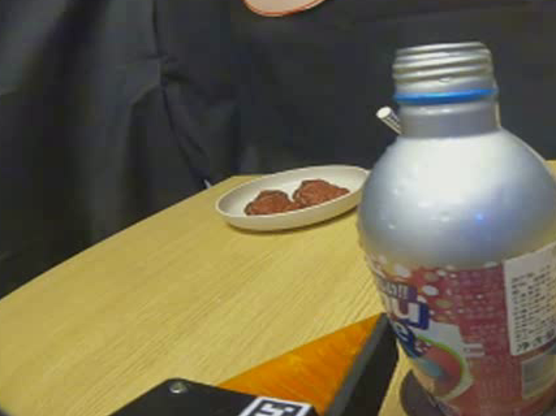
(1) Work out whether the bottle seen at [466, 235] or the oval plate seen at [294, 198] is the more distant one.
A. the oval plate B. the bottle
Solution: A
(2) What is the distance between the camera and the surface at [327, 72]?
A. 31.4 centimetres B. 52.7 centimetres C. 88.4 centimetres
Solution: C
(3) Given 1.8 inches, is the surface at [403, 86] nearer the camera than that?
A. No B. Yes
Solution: A
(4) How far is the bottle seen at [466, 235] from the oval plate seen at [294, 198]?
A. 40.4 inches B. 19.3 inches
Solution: B
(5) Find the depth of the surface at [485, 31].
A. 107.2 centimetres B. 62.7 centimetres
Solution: B
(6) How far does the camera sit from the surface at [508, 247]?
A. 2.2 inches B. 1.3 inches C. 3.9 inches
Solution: C
